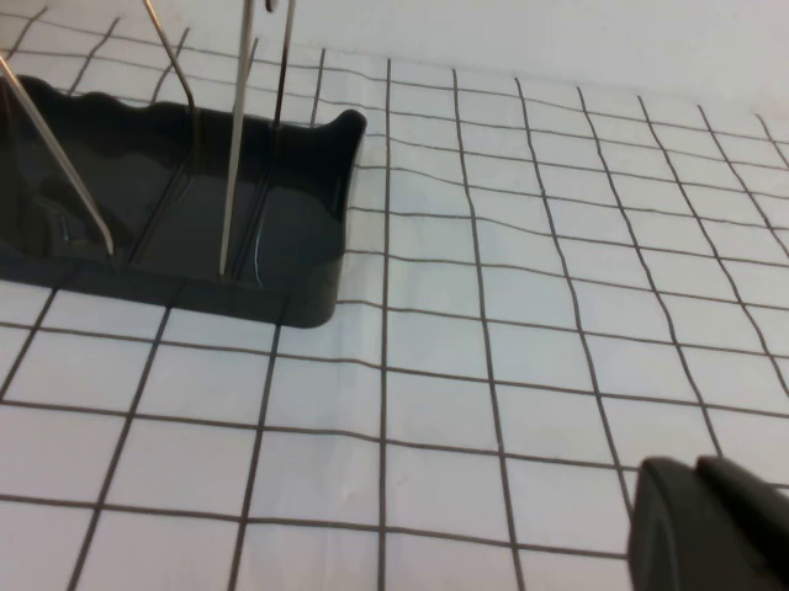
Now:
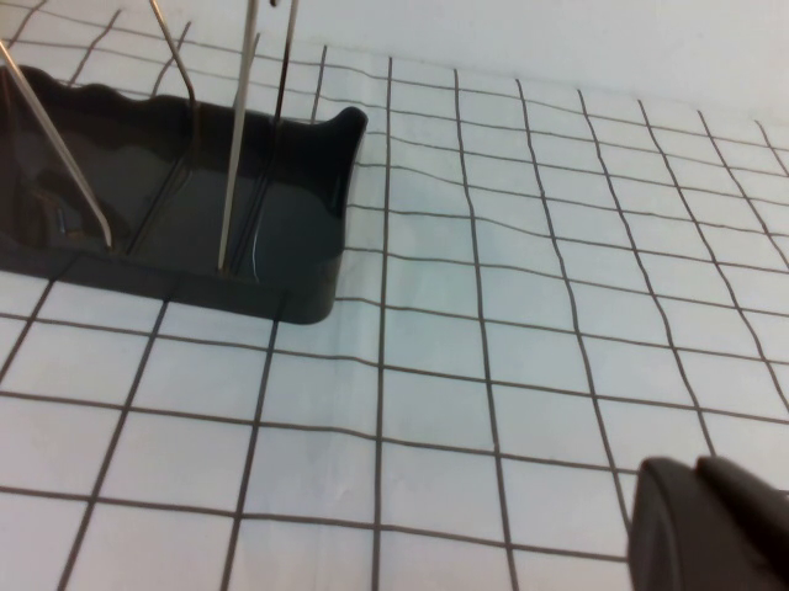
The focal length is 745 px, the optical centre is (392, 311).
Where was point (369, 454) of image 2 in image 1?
[373, 457]
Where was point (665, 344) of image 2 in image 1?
[668, 340]
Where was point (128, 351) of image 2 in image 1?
[132, 358]
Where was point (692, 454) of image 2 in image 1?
[693, 453]
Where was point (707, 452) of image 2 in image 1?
[711, 449]
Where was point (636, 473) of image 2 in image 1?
[638, 472]
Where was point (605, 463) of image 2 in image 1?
[610, 461]
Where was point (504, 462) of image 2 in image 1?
[509, 462]
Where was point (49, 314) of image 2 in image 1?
[53, 323]
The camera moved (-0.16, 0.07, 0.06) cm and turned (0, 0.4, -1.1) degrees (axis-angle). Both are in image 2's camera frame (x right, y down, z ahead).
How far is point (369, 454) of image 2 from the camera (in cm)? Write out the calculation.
Same point in image 1: (373, 457)
Lens distortion: small
Without the rotation = (373, 457) rotated by (0, -0.4, 1.1) degrees = (365, 457)
Shift in x = 365 - 369 = -4 px, too small to triangulate
Depth by eye ≈ 29.3 cm
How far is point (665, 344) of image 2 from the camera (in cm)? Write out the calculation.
Same point in image 1: (668, 340)
Lens distortion: small
Without the rotation = (668, 340) rotated by (0, -0.4, 1.1) degrees = (661, 345)
Shift in x = 661 - 665 = -4 px, too small to triangulate
Depth by eye ≈ 37.7 cm
